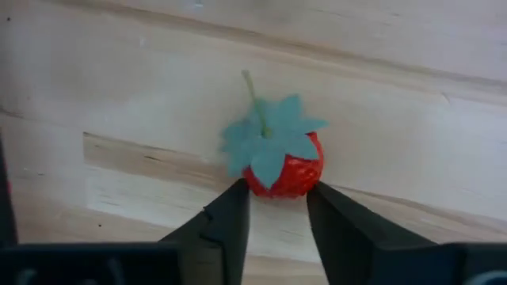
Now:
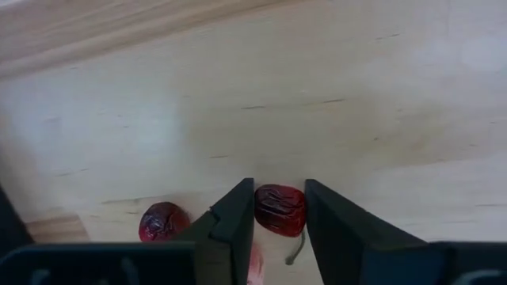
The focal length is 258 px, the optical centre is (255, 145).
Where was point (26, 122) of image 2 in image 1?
out of view
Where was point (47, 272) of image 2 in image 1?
on the gripper
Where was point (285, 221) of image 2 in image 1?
moved
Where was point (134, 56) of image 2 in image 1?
out of view
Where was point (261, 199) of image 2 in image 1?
moved
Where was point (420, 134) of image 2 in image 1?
out of view
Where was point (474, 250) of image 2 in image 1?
on the gripper
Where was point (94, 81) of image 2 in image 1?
out of view
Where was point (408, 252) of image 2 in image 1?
on the gripper
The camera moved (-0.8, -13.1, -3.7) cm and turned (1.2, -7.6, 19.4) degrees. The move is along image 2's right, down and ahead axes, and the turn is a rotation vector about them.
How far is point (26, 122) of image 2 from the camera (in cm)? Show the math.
In image 1: out of view, so can't triangulate
Depth: about 11.6 cm
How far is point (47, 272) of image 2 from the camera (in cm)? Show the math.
In image 1: it moves with the camera, so can't triangulate
Depth: about 3.6 cm
